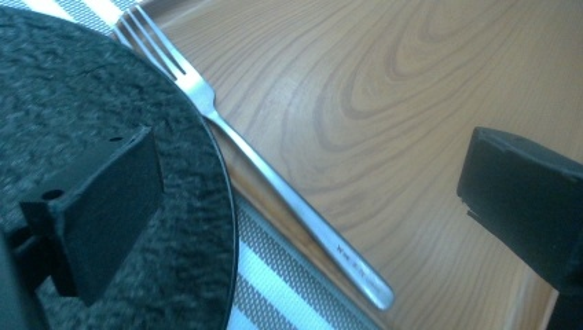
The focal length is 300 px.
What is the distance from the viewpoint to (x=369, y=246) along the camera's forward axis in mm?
153

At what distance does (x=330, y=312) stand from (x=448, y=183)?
101 millimetres

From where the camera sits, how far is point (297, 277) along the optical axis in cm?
14.4

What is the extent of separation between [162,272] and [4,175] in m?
0.077

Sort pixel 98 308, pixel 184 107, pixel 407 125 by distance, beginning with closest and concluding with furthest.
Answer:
1. pixel 98 308
2. pixel 184 107
3. pixel 407 125

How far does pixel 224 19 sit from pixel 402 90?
4.67 inches

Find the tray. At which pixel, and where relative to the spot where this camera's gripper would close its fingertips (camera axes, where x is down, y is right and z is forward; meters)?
(385, 103), offset (-0.033, 0.053, 0.077)

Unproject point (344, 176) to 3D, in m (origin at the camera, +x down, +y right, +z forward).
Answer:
(0.006, 0.029, 0.163)

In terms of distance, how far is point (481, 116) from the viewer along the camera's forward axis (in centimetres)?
19.9

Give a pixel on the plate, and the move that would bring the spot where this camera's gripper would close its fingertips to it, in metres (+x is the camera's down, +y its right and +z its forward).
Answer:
[184, 150], offset (-0.002, -0.052, 0.024)

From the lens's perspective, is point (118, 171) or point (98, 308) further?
point (98, 308)

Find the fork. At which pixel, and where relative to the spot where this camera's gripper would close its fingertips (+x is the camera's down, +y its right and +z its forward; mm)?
(275, 186), offset (15, -13, 40)

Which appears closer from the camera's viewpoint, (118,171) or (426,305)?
(118,171)

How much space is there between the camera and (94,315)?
109mm

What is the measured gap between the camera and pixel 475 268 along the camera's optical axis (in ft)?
0.533

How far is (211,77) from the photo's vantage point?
0.165 m

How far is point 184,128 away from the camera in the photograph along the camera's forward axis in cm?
13.4

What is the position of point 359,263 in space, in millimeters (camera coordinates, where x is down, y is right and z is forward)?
(48, 33, 144)

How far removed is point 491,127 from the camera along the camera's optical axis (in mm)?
198

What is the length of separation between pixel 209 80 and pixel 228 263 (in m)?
0.099
